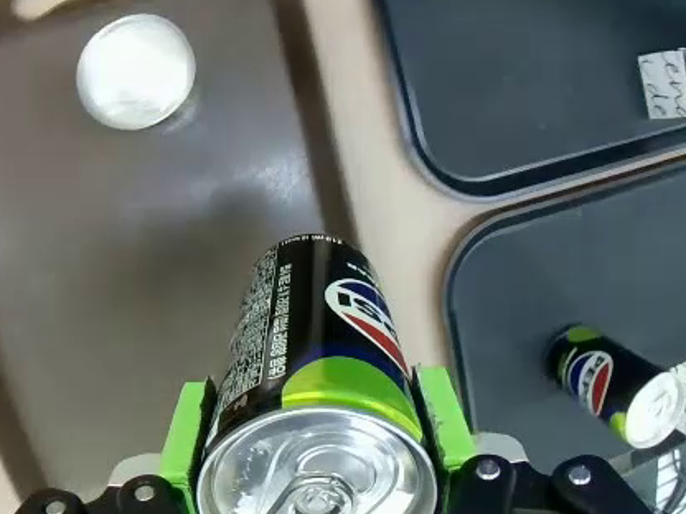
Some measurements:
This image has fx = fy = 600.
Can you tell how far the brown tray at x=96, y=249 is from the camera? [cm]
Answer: ~37.5 cm
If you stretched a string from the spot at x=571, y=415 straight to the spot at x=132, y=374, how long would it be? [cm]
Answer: ~34.7 cm
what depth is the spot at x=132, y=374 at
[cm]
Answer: ~39.5 cm
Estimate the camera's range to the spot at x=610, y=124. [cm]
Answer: ~42.2 cm
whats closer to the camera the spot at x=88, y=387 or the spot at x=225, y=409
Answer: the spot at x=225, y=409
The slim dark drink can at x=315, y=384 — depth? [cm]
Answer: ~11.6 cm
